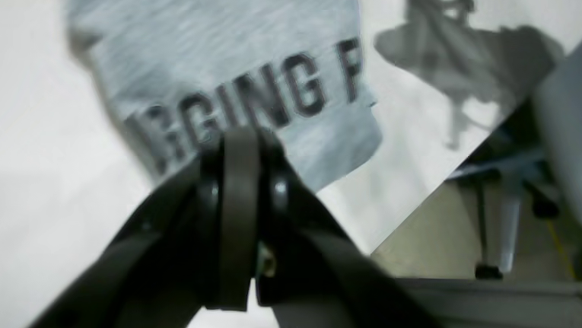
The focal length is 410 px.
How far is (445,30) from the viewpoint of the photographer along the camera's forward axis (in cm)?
40.0

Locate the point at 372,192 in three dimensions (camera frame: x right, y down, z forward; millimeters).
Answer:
(59, 22, 321)

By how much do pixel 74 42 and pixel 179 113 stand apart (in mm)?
72

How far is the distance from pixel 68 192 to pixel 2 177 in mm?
32

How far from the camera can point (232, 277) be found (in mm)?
98

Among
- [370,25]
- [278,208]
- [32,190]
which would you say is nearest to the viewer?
[278,208]

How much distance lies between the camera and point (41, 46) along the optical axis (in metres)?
0.217

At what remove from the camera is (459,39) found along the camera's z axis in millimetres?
407

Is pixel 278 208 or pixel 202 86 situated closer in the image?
pixel 278 208

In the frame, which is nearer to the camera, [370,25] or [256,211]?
[256,211]

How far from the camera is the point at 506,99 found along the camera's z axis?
42.2 cm

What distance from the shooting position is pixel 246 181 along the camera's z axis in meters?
0.096

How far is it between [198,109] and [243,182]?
0.159 m

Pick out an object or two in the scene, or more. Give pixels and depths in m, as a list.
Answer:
- shirt [224, 27]: 0.264 m

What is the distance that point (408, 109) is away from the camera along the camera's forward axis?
0.356 meters

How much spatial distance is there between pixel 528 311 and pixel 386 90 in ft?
0.601

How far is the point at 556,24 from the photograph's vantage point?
48.8 centimetres

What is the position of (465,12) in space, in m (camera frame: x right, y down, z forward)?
(0.158, -0.139, 0.419)
